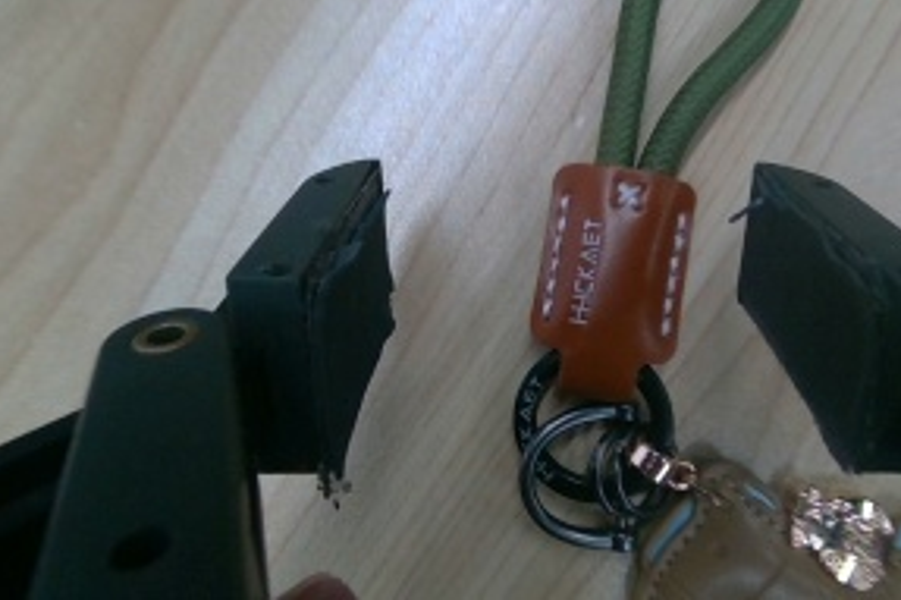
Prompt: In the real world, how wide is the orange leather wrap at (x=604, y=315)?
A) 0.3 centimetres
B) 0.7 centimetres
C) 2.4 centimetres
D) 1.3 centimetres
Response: C

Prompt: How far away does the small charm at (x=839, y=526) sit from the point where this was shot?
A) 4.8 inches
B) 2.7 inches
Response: A

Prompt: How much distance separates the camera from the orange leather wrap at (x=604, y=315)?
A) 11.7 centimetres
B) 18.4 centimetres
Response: A

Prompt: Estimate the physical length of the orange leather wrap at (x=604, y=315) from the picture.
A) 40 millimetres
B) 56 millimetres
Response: A

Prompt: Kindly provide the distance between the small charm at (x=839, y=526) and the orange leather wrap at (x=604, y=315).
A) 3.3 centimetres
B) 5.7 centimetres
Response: B

